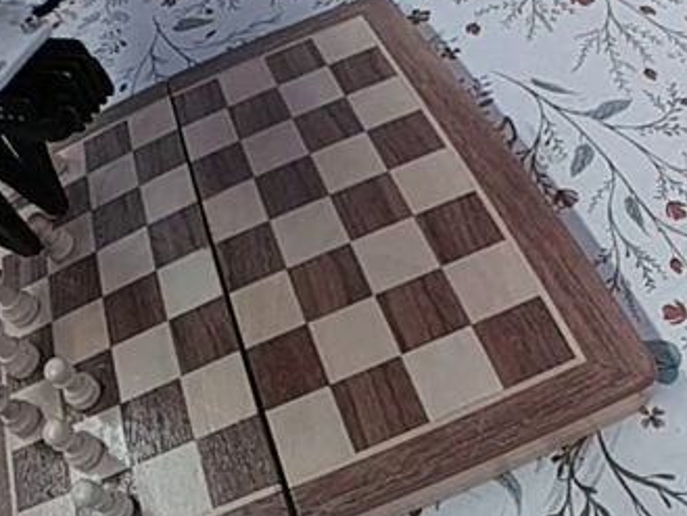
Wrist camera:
1. Tell me how much more distant the spot at pixel 272,9 is than the spot at pixel 427,303. Give it in centimetres. A rough figure will do. Just the number.
20
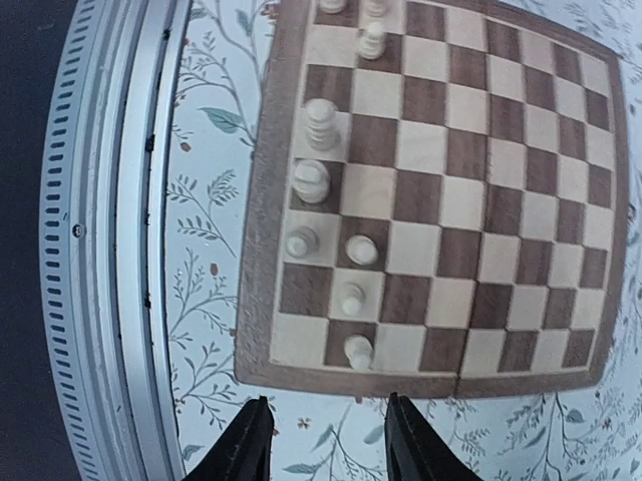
2. Tell me how much more distant the spot at pixel 152,149 is than the spot at pixel 491,78. Give it in centimetres. A rough figure will do. Just the number.
3
